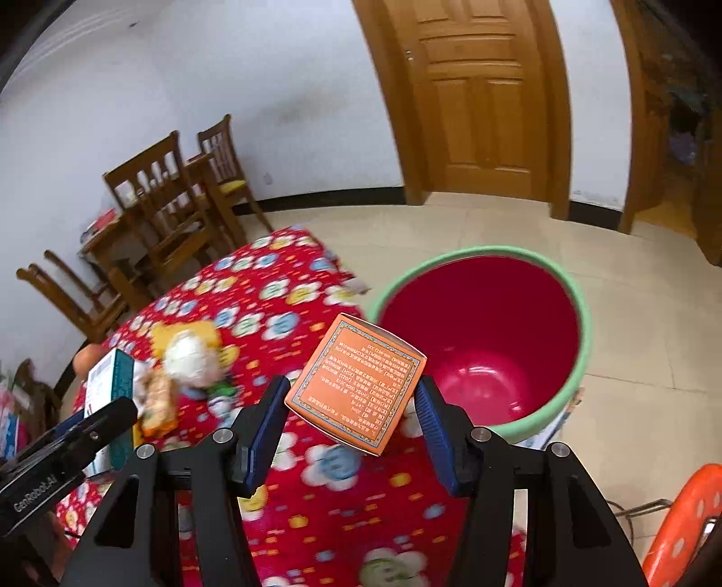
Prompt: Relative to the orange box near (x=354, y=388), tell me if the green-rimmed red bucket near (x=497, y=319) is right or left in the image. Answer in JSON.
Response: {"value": "right"}

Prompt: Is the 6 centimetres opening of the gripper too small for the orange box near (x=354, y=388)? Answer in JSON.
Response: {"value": false}

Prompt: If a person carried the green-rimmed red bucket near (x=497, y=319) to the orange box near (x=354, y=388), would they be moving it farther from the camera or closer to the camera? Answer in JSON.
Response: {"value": "closer"}

